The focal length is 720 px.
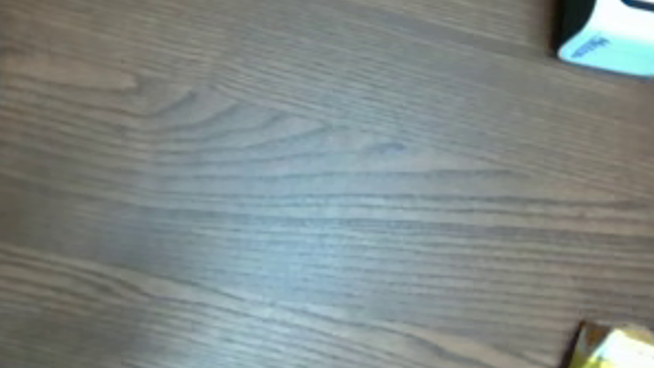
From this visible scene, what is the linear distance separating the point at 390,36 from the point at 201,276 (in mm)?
210

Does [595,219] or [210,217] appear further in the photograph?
[595,219]

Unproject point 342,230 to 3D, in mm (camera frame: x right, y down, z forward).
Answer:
(9, 30, 481)

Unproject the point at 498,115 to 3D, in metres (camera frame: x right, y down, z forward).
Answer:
(0.121, -0.049, 0.517)

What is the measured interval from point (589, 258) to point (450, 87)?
0.507 ft

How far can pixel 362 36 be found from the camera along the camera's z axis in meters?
0.499

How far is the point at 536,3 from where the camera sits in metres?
0.534

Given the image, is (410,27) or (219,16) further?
(410,27)

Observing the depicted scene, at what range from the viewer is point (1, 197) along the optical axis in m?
0.430

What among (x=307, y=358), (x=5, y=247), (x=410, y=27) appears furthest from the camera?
(x=410, y=27)

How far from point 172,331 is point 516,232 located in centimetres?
24.3

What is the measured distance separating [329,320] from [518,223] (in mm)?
150

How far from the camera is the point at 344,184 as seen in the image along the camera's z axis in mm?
485

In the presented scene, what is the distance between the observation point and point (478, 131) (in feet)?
1.681

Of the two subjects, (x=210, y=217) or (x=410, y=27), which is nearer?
(x=210, y=217)

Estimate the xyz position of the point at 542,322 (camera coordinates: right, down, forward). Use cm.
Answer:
(14.6, 9.4, 50.9)

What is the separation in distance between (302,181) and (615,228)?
22.9 cm

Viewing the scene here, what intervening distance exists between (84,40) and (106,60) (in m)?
0.019

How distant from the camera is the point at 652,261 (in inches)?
21.04

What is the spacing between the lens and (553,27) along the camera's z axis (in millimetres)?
535

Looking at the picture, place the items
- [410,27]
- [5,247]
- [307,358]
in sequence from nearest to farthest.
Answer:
[5,247]
[307,358]
[410,27]

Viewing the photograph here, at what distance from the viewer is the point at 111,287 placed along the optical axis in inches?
17.39

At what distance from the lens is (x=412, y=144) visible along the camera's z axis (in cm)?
49.9
